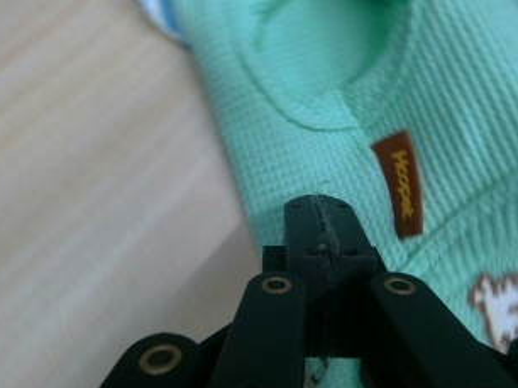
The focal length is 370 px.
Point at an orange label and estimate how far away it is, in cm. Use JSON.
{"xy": [393, 149], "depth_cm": 10.1}
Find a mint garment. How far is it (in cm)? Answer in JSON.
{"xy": [488, 75], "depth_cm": 11.5}
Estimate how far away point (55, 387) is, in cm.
9.9
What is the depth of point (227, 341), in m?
0.056
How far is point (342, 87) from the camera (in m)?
0.111
